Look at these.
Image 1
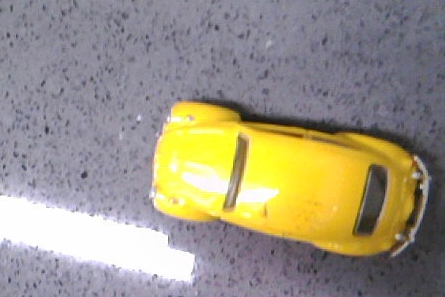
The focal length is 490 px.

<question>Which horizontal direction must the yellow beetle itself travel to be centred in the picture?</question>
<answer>left</answer>
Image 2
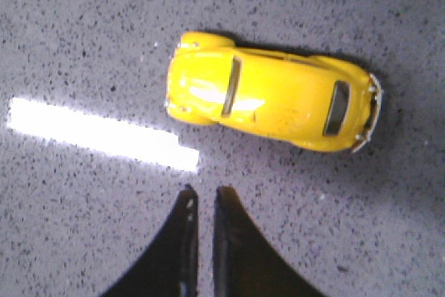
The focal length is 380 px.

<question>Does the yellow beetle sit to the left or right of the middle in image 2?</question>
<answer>right</answer>
